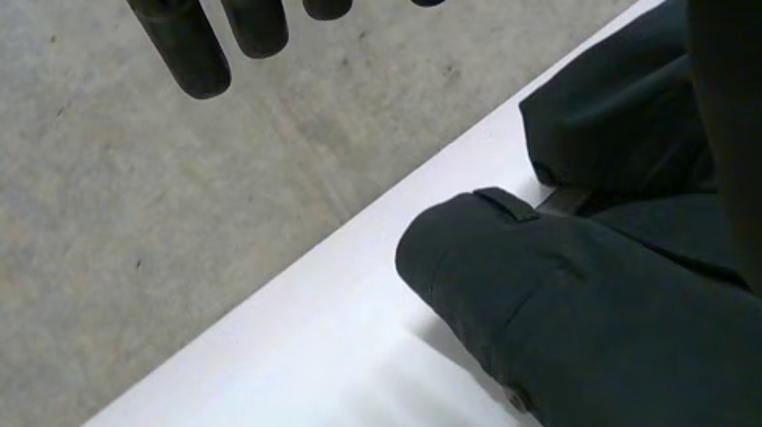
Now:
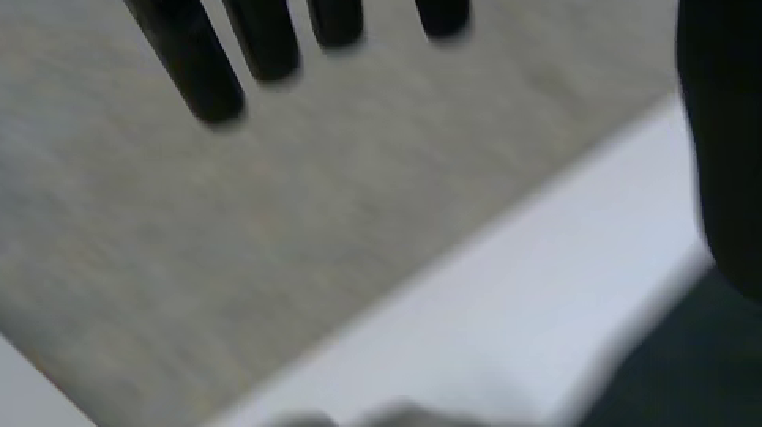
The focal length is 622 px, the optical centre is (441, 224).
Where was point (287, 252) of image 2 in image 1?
[43, 318]
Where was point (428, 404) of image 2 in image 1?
out of view
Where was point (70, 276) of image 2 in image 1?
out of view
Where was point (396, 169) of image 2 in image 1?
[164, 223]
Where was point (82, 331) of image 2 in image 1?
out of view
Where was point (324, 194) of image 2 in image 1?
[82, 253]
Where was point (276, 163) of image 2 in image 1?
[23, 223]
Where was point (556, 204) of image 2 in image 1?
[332, 247]
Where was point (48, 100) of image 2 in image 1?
out of view
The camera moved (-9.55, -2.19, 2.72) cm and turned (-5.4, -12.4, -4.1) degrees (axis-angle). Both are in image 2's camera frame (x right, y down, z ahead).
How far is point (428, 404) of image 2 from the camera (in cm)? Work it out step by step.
Match in image 1: out of view, so can't triangulate
Depth ≈ 49.9 cm
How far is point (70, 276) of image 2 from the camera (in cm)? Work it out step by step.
Match in image 1: out of view, so can't triangulate
Depth ≈ 60.2 cm
